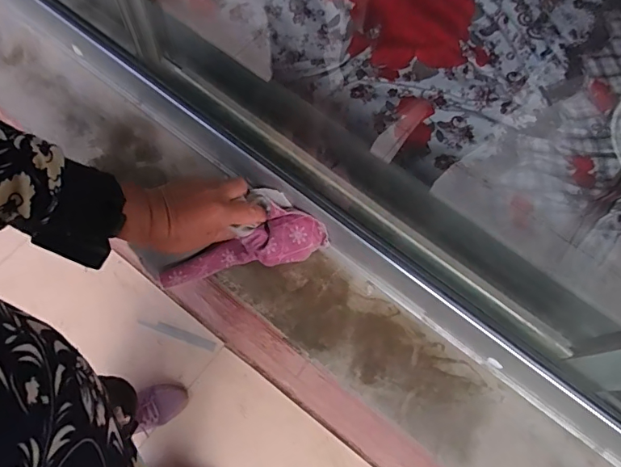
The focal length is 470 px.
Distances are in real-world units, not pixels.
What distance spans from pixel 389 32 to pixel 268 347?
0.81m

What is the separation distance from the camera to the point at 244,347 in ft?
4.03

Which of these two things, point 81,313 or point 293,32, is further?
point 81,313

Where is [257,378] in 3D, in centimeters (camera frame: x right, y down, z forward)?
(-13.9, 37.8, 121.5)

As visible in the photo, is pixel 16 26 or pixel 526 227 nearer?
pixel 16 26

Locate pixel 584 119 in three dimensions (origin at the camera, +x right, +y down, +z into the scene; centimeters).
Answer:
(54.4, -22.5, 92.5)

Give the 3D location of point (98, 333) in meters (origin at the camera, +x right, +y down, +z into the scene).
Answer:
(-0.559, 0.264, 1.234)

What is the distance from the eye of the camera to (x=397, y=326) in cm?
53.0

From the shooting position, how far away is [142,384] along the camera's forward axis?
1.20 meters

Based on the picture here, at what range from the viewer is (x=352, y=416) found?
117.9 centimetres

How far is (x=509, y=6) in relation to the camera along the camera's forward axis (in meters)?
1.04

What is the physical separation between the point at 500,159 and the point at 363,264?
456 millimetres

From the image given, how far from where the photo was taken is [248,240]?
20.47 inches

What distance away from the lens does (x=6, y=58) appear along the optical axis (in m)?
0.63

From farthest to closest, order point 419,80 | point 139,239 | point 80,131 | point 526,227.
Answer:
point 419,80, point 526,227, point 80,131, point 139,239

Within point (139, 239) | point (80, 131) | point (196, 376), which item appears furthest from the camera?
point (196, 376)

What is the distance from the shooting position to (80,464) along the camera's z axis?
0.22 metres

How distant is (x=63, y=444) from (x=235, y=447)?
1059mm

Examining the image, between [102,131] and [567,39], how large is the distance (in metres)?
0.95

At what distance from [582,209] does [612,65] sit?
379 millimetres

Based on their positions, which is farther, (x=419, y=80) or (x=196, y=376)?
(x=196, y=376)

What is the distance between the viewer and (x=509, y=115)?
0.89 metres

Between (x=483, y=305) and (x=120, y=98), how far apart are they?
1.679ft
